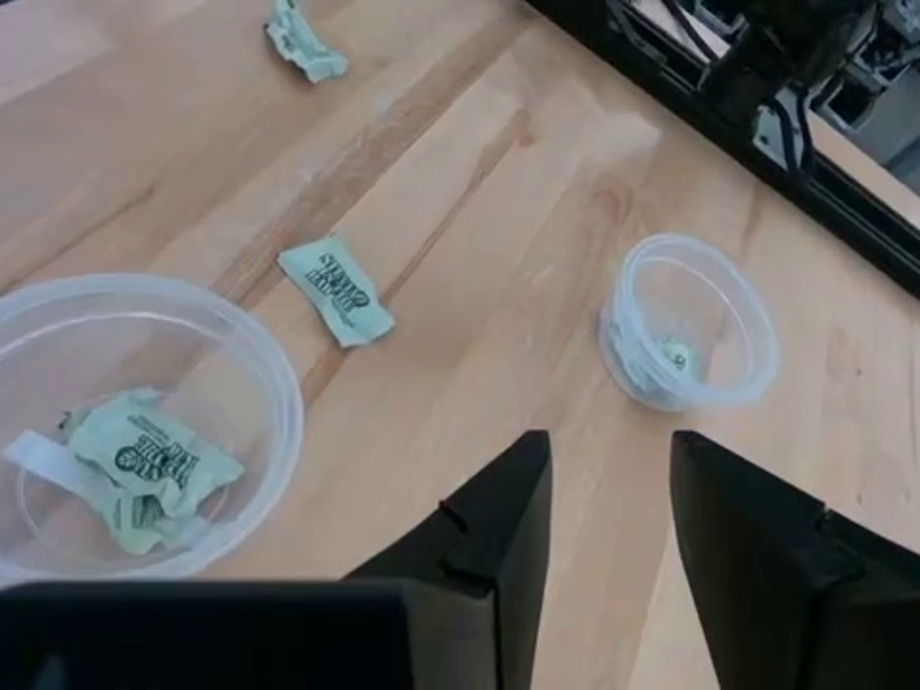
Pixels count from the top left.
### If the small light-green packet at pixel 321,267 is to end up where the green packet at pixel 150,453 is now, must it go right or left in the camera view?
left

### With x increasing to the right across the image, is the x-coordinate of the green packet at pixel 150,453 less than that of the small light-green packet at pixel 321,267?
yes

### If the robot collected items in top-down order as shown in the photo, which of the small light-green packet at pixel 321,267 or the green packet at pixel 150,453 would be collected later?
the green packet

